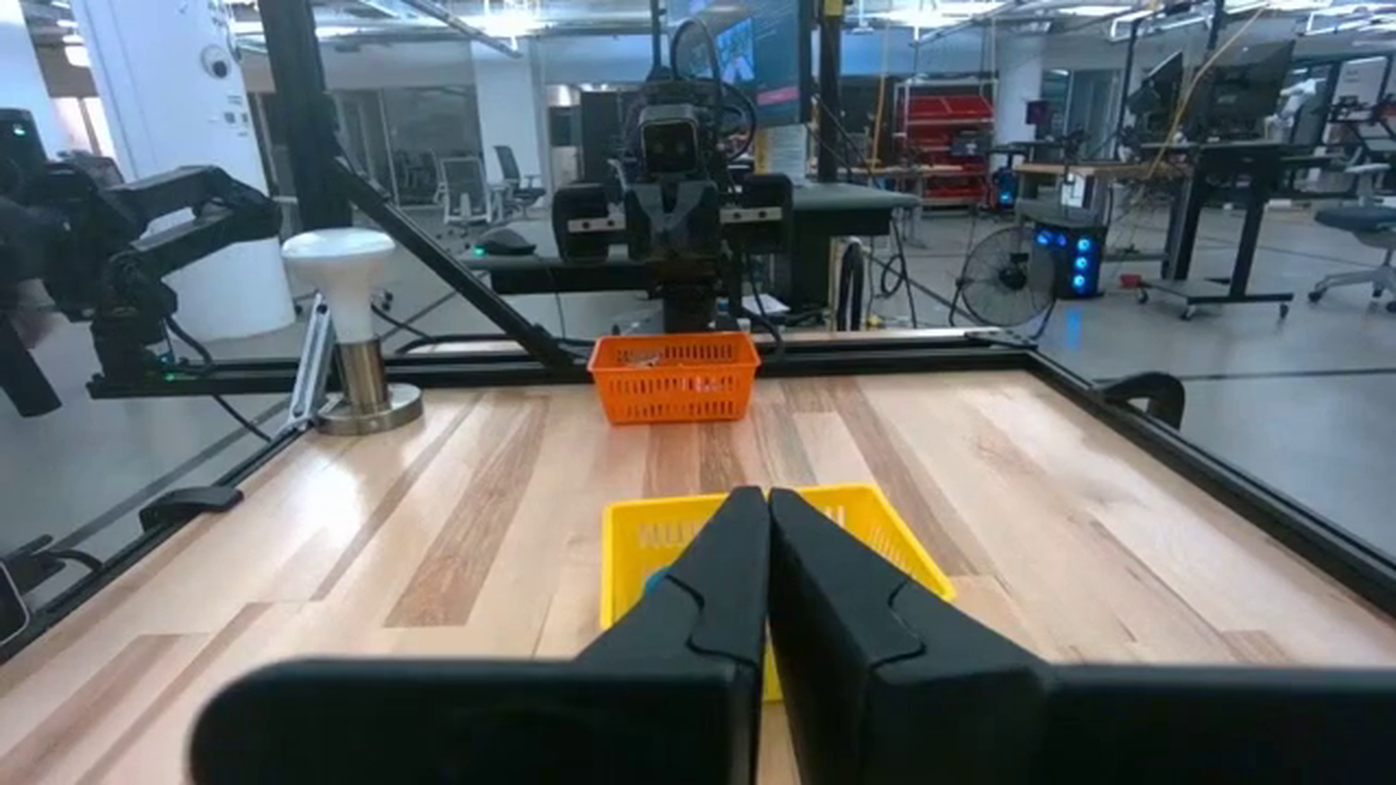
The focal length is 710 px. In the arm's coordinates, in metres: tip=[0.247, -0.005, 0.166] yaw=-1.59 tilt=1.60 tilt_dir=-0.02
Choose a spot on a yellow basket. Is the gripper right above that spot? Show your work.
Yellow basket: at (651, 526)
Spot straight below the gripper: below the picture
Error right in the picture ≈ -0.042 m
Error up in the picture ≈ 0.249 m
Picture right, in the arm's axes = (cos(yaw), sin(yaw)) = (cos(-1.59), sin(-1.59)) = (-0.019, -1.000)
Picture up, in the arm's axes = (-sin(yaw), cos(yaw)) = (1.000, -0.019)
Move = error right × picture right + error up × picture up = -0.042 × (-0.019, -1.000) + 0.249 × (1.000, -0.019) = (0.250, 0.037) m
New position = tip + move = (0.247, -0.005) + (0.250, 0.037) = (0.497, 0.032) m
Distance to move = √(0.250² + 0.037²) = 0.253 m
Lined up (within 0.02 m)? 0.253 ≥ 0.02, so no
